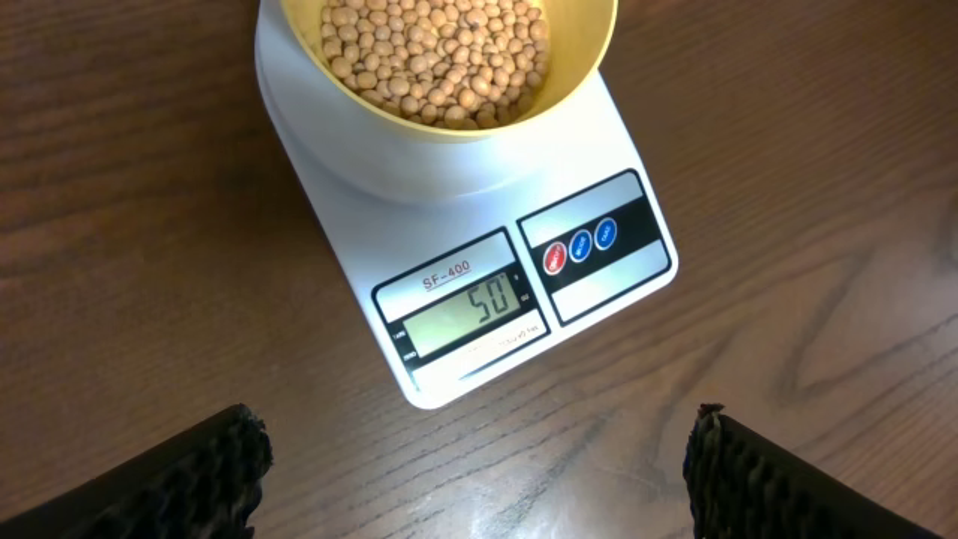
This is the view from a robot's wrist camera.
Tell me whether the bowl seen at (589, 63) is above or below the gripper axis in the wrist view, and how far. Answer in millimeters.
up by 62
Estimate depth: the scale seen at (608, 142). Answer in millimeters.
239
Please state the horizontal and vertical adjustment that aligns the gripper's axis with the scale seen at (608, 142). Answer in millimeters.
right by 62, then up by 23
left or right to line up w/ the bowl seen at (589, 63)?
right
